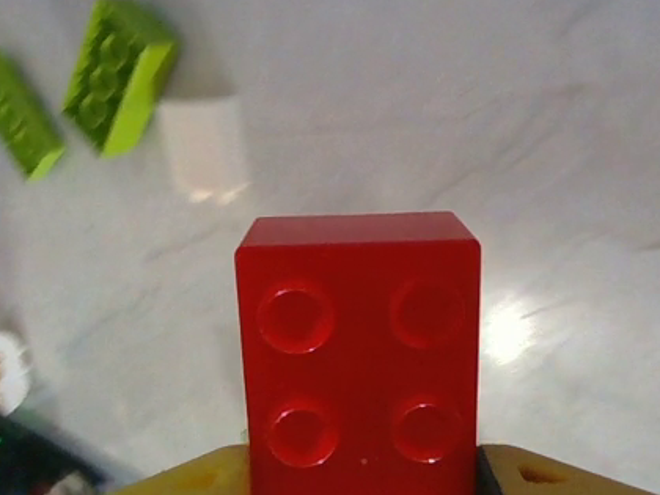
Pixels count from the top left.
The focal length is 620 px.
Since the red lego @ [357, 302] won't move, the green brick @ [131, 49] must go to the right in the image to meet it.
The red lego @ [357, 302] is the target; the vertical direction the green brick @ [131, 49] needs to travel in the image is down.
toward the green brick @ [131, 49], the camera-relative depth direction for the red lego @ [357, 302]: farther
